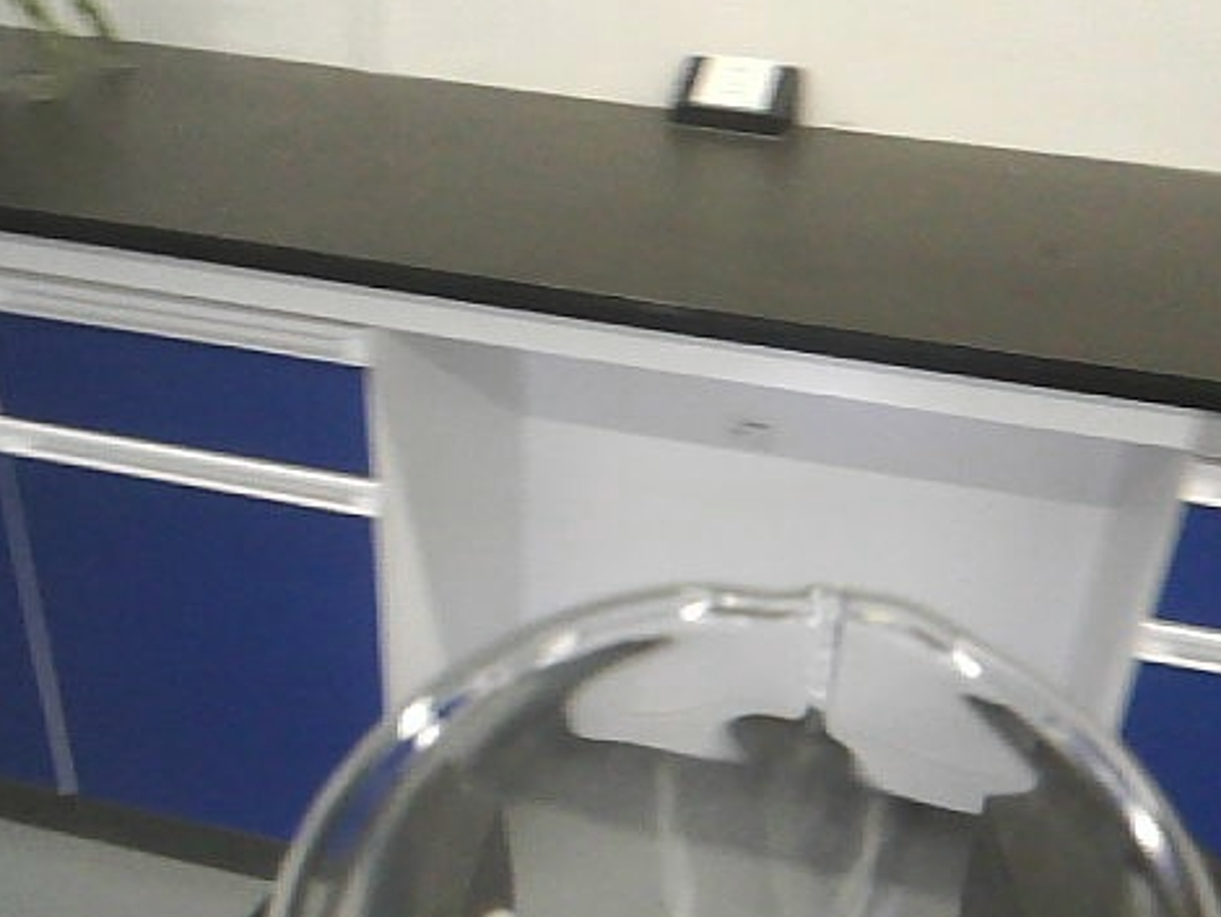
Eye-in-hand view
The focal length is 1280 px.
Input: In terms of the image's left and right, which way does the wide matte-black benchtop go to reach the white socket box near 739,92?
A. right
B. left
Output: B.
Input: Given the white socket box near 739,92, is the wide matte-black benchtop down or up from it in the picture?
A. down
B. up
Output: A.
